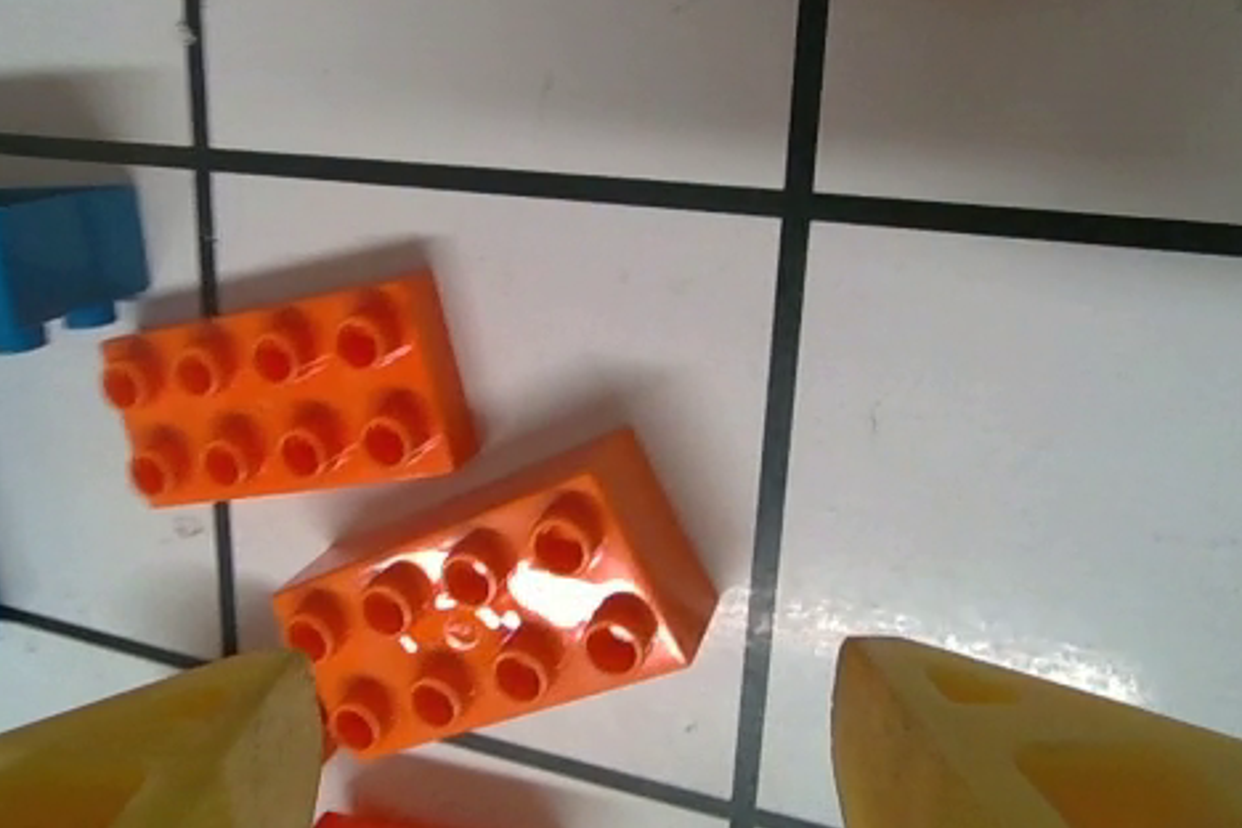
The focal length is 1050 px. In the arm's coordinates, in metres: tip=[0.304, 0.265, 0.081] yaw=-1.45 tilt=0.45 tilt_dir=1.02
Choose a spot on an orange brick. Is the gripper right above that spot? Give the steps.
Orange brick: pixel (492, 595)
Going straight down, the gripper lands at: (732, 458)
Offset right in the image ~ -0.029 m
Offset up in the image ~ -0.016 m
Image right, in the arm's axes = (cos(yaw), sin(yaw)) = (cos(-1.45), sin(-1.45)) = (0.121, -0.993)
Image up, in the arm's axes = (-sin(yaw), cos(yaw)) = (0.993, 0.121)
Move = offset right * image right + offset up * image up = -0.029 * (0.121, -0.993) + (-0.016) * (0.993, 0.121) = (-0.019, 0.027) m
Goal = tip + move = (0.304, 0.265) + (-0.019, 0.027) = (0.285, 0.292) m
Length of the move = sqrt((-0.019)**2 + 0.027**2) = 0.033 m
Lined up (within 0.02 m)? 0.033 >= 0.02, so no
